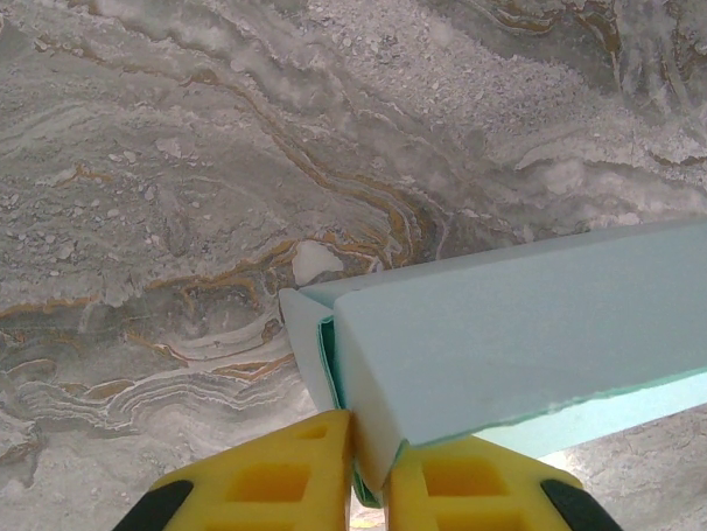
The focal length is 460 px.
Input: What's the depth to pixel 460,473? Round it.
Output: about 7 centimetres
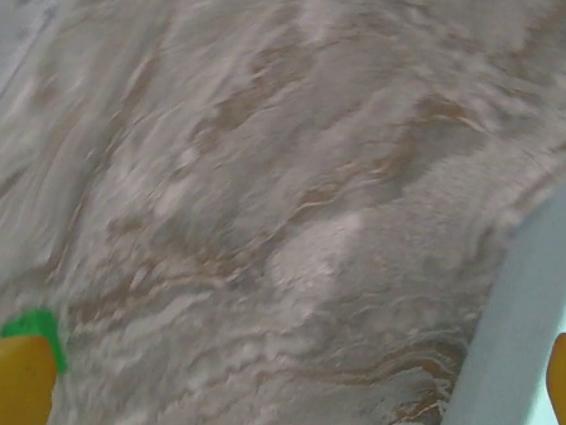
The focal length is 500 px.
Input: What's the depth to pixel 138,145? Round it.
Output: about 39 centimetres
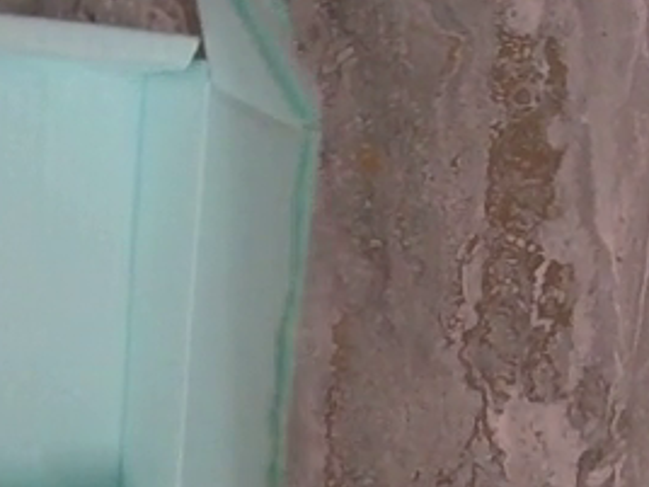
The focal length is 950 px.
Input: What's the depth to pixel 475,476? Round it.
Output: about 31 centimetres
